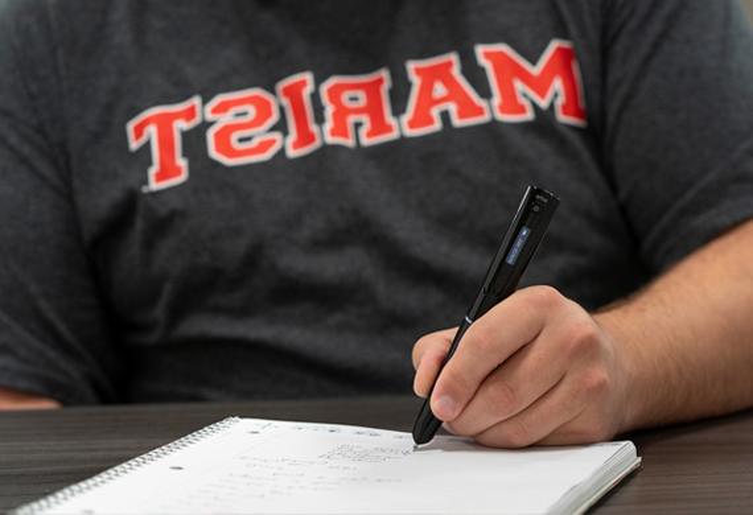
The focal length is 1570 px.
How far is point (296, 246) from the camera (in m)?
1.193
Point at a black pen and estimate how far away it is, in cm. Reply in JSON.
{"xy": [498, 281], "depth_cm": 84.7}
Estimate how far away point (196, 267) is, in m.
1.210
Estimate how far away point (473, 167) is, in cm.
119.1
